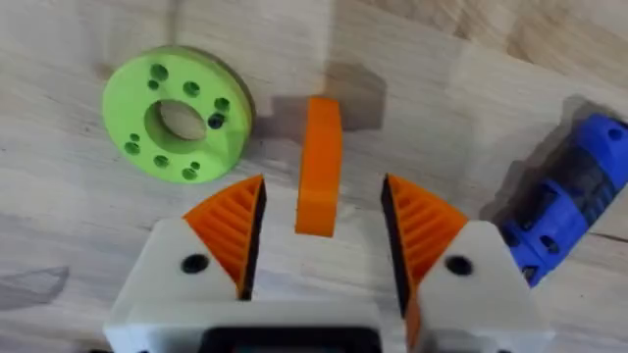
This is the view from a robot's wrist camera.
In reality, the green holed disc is 8.5 centimeters wide.
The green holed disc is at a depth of 20.4 centimeters.
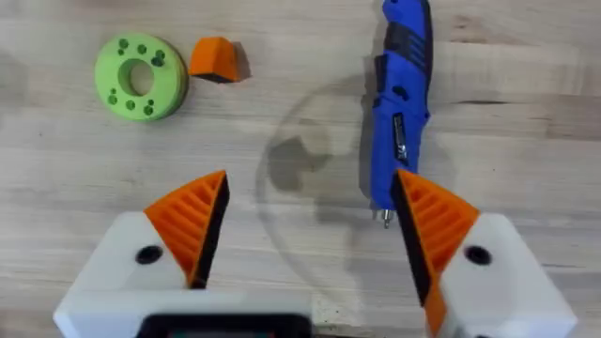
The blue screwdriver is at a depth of 31.8 centimeters.
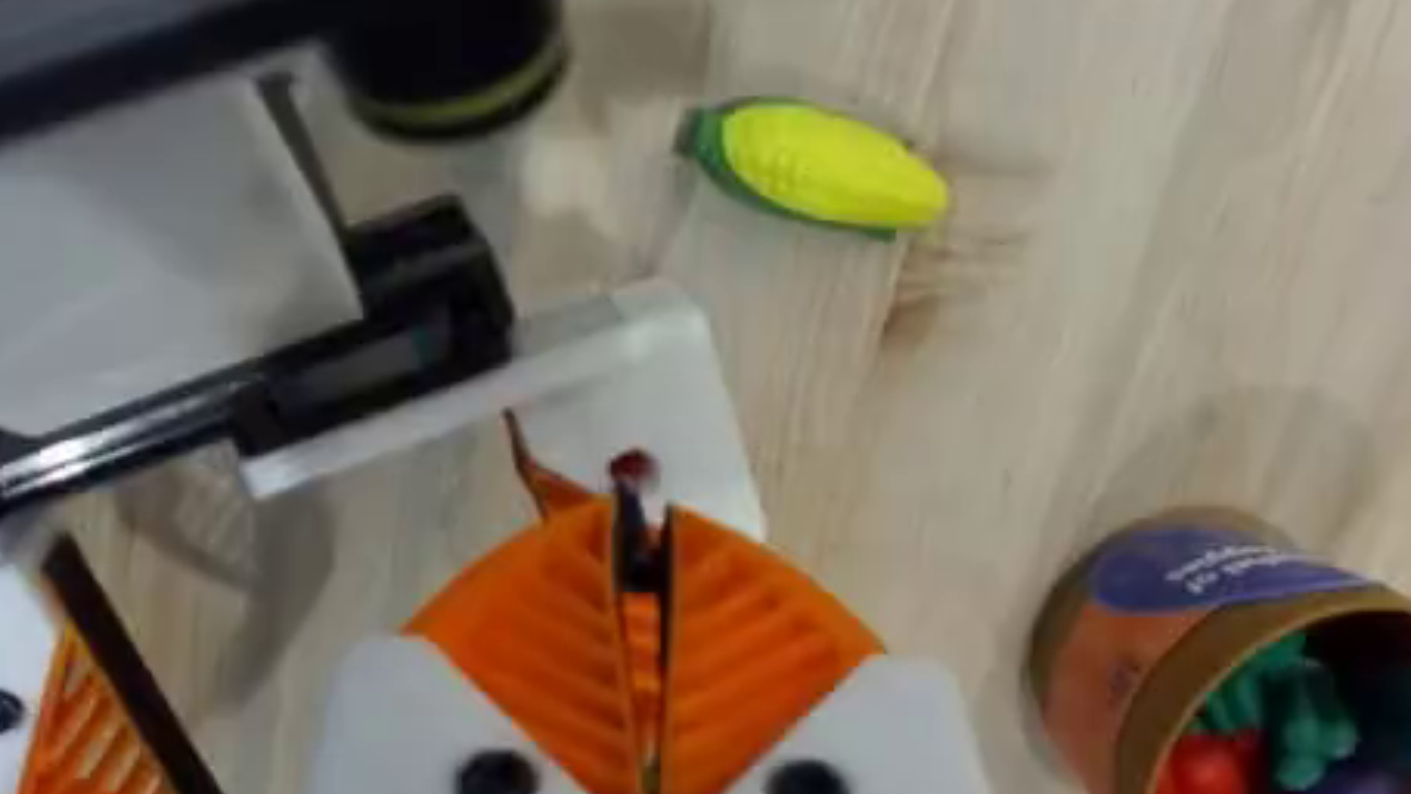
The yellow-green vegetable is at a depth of 35.7 centimeters.
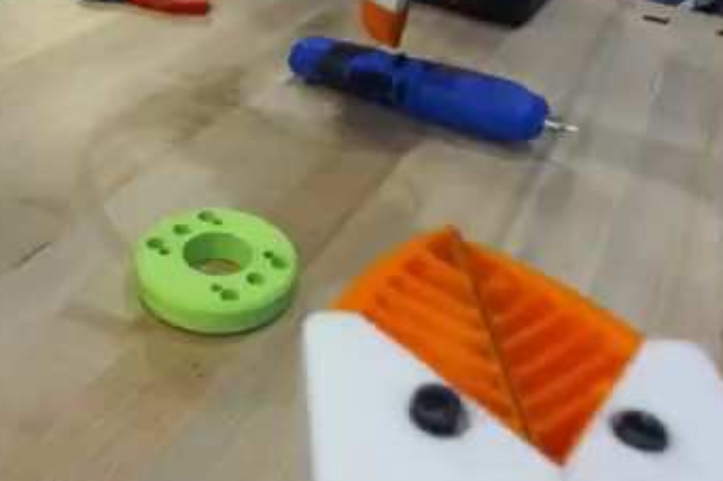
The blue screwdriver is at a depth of 56.5 centimeters.
